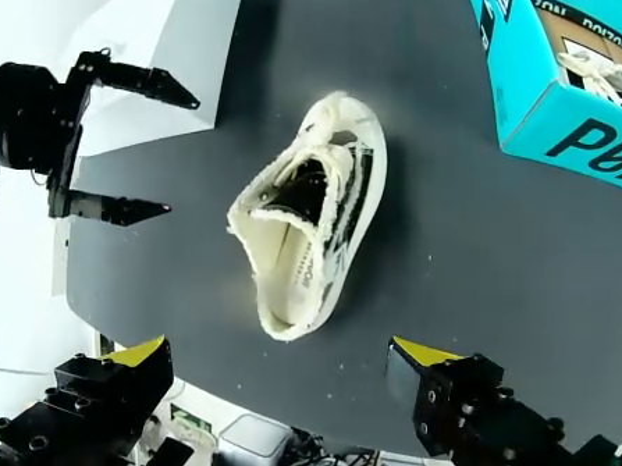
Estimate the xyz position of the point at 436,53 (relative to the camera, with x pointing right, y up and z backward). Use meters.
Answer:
(0.164, 0.226, -0.297)

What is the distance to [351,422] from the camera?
0.301 meters

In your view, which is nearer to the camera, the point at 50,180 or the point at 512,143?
the point at 50,180

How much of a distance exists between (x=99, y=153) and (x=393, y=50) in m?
0.574

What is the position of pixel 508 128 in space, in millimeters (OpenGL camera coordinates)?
(202, 105, -234)

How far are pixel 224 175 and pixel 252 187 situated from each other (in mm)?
142

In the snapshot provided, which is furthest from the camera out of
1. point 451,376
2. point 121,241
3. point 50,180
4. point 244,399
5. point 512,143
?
point 121,241

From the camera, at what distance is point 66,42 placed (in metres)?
0.568

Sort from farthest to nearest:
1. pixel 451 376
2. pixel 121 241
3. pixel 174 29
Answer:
pixel 121 241 > pixel 174 29 > pixel 451 376

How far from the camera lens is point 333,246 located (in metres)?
0.251

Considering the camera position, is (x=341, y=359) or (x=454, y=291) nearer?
(x=454, y=291)

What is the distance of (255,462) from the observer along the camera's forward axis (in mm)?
786

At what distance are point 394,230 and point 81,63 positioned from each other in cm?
32.8

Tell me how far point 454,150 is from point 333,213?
0.172 metres

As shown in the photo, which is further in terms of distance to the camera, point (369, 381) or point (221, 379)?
point (221, 379)

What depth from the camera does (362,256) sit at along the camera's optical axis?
1.032 feet

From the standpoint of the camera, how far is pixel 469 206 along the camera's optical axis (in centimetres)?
28.1

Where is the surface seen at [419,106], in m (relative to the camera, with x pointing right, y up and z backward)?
(0.129, 0.146, -0.303)

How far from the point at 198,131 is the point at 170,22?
0.567 feet

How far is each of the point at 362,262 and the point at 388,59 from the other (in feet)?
0.834

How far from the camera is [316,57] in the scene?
346 mm

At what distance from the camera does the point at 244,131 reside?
1.218ft

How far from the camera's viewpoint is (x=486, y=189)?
0.276 metres
